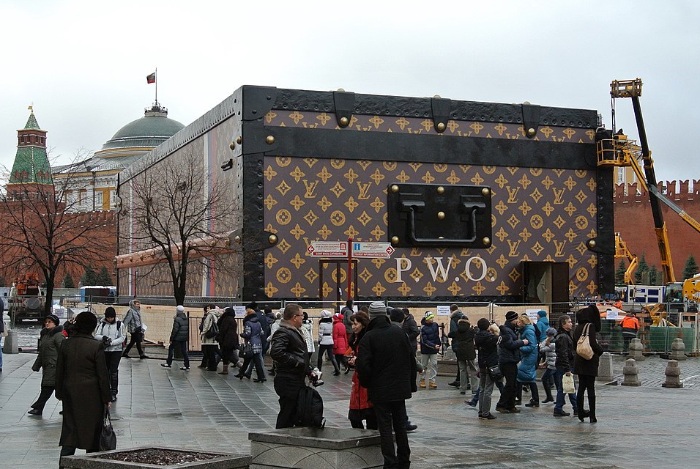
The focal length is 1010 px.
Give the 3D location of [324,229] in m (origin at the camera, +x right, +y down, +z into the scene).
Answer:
(-0.76, -0.17, 30.41)

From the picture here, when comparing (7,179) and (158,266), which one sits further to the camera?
(7,179)

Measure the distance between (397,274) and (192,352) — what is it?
6.75 metres

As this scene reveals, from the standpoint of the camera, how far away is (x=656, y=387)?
20941 mm

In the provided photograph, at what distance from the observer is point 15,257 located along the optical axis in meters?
38.6

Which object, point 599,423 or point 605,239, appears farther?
point 605,239

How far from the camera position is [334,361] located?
906 inches

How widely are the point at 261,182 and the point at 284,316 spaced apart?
19163 millimetres

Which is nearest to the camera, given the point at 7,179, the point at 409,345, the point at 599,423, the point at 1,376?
the point at 409,345

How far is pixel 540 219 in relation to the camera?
32.7 m

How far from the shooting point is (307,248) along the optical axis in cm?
3003

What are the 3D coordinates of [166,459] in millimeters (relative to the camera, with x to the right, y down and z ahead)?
(-1479, 1816, 8116)

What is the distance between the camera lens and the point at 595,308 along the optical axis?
48.5 ft

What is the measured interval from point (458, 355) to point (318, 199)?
12.7 metres

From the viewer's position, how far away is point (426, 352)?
19.9 m

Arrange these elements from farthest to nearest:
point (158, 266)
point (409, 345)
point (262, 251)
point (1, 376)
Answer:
point (158, 266), point (262, 251), point (1, 376), point (409, 345)

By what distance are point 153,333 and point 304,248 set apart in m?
6.06

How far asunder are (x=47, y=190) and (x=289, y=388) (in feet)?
146

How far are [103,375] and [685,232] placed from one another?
70.4m

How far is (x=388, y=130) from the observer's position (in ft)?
102

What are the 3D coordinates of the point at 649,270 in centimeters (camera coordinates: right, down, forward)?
(2148, 260, 7204)

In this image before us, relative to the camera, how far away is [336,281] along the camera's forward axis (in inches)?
1186

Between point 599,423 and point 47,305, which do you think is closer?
point 599,423
